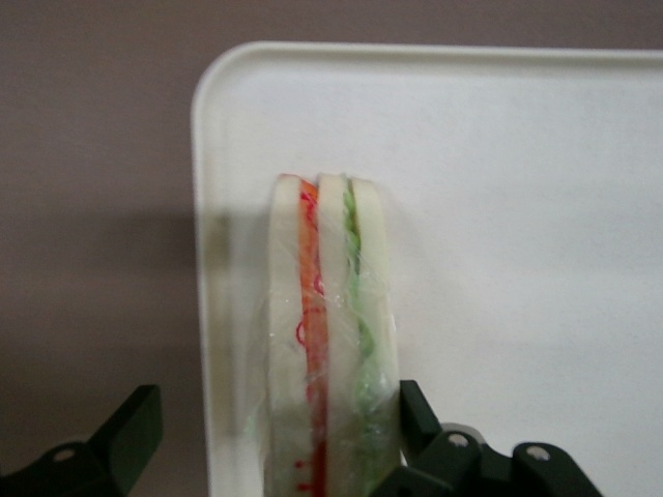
Between point column 412, row 237 and the sandwich at column 326, row 341, the greater distance from the camera belongs to point column 412, row 237.
Point column 468, row 215 and the sandwich at column 326, row 341 sit about 0.109m from each other.
The scene depth at point column 404, row 471 is 0.086m.
In this image, the depth of point column 137, row 348 is roughly 0.222m.
The camera sees point column 188, row 323 at a depth of 0.219m.
